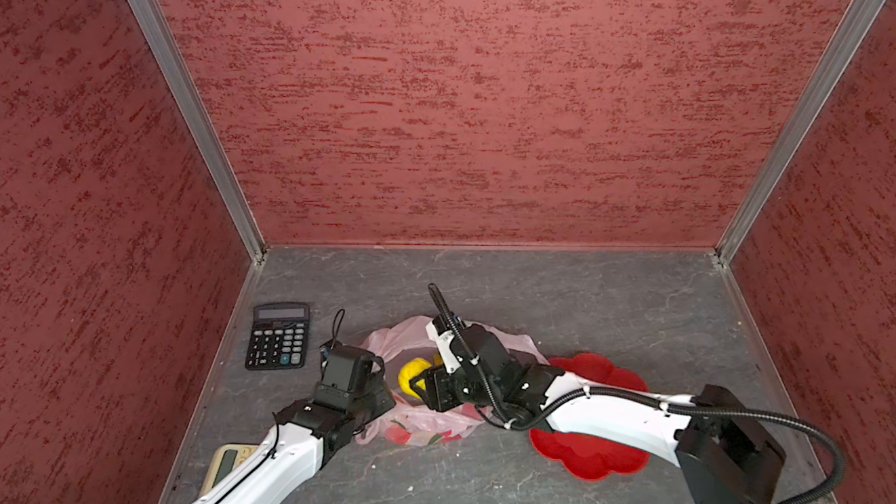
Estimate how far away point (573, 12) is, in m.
0.83
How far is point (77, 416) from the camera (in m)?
0.70
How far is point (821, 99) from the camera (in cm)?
94.4
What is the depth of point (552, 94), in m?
0.94
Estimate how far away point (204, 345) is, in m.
1.04
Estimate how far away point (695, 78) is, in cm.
93.1
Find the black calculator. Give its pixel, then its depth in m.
(278, 337), 1.037 m
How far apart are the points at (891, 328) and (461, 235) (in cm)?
86.0
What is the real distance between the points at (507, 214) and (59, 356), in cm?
87.8
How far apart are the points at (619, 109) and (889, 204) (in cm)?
47.7
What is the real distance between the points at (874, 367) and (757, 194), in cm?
46.1
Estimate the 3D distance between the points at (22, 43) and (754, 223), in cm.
136.5
